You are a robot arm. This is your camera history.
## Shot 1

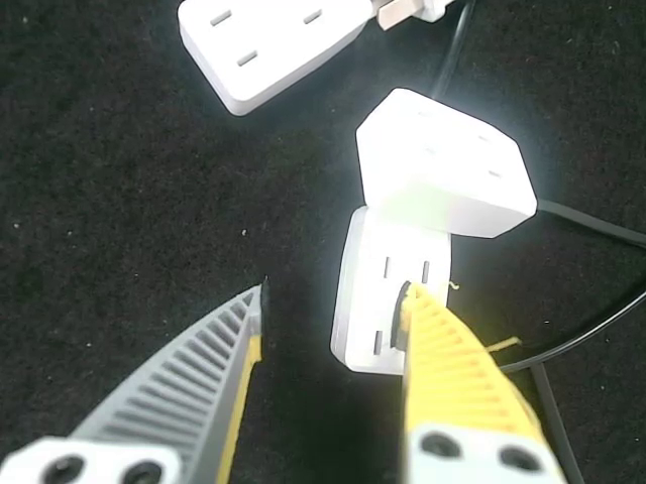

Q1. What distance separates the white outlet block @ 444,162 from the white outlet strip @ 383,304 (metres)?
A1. 0.043 meters.

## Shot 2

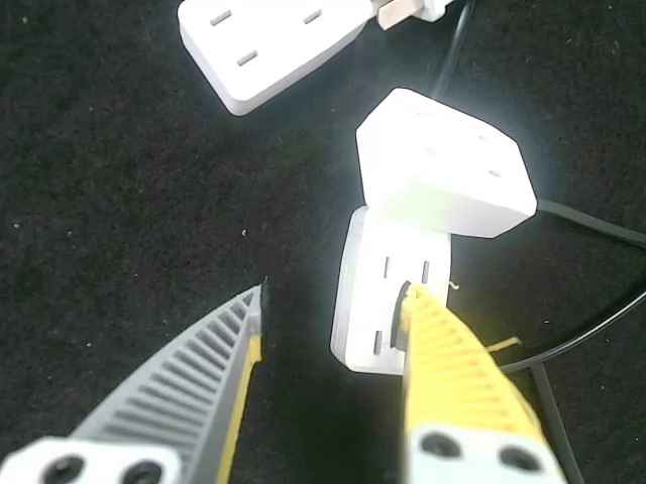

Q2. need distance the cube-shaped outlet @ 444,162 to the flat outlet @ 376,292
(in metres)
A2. 0.041 meters.

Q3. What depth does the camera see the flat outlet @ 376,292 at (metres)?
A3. 0.133 meters.

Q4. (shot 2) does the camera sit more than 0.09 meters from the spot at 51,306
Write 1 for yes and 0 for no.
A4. 1

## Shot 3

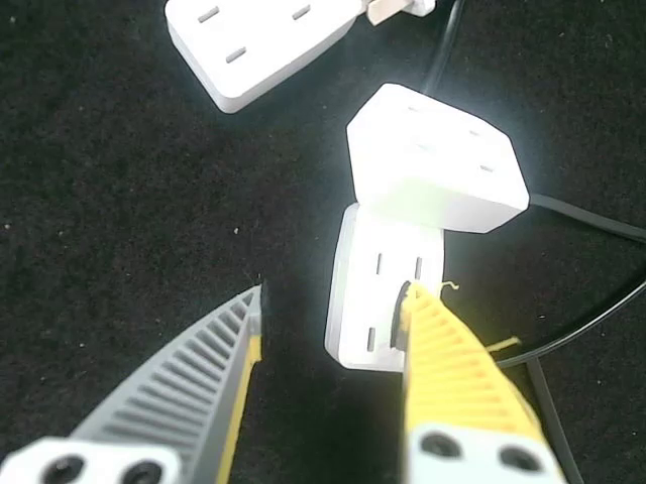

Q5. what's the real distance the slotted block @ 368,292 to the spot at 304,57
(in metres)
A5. 0.070 meters.

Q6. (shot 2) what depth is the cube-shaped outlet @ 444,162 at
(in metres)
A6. 0.119 meters.

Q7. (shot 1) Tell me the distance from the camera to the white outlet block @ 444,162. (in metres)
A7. 0.119 meters.

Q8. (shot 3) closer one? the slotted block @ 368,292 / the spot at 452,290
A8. The slotted block @ 368,292.

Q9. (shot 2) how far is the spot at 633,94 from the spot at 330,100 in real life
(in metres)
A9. 0.114 meters.

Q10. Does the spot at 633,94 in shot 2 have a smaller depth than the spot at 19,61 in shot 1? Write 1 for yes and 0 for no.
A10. 0

